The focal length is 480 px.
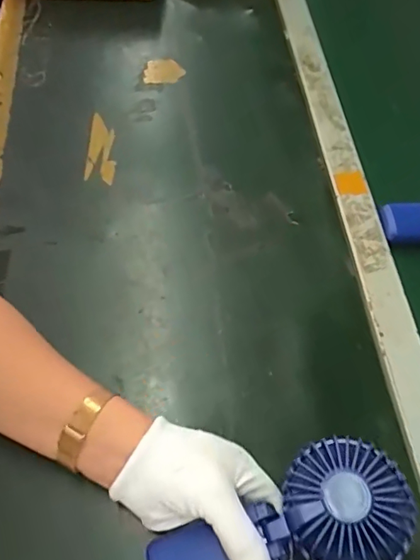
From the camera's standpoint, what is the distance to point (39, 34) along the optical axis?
614mm

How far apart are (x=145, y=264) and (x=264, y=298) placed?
0.400 ft

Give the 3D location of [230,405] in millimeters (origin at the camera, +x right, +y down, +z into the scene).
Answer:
(18, 108, 427)

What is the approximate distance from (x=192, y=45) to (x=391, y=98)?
0.791 metres

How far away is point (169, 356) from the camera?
44.1cm

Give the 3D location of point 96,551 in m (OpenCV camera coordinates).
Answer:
(-0.085, 0.203, 0.377)

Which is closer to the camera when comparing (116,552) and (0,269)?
(116,552)

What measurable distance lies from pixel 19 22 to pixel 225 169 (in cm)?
35.9

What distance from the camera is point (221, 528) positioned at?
0.320 metres

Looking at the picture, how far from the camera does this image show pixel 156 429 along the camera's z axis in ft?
1.116

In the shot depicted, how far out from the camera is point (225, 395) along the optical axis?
430 millimetres

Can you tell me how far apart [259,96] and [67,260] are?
0.305 m

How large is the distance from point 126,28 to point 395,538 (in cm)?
64.6

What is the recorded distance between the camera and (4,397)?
359 millimetres

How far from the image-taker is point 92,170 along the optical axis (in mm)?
531

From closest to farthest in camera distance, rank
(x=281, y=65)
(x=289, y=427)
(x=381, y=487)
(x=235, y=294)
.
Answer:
(x=381, y=487) < (x=289, y=427) < (x=235, y=294) < (x=281, y=65)

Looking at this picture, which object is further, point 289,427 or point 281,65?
point 281,65

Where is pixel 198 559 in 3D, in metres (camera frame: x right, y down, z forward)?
(-0.008, 0.187, 0.339)

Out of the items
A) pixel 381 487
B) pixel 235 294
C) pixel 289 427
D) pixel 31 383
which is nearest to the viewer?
pixel 381 487

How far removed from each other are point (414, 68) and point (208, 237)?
986 mm

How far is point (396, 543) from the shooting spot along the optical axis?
1.024ft

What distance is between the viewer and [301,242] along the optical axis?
501 mm

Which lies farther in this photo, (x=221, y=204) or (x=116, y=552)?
(x=221, y=204)
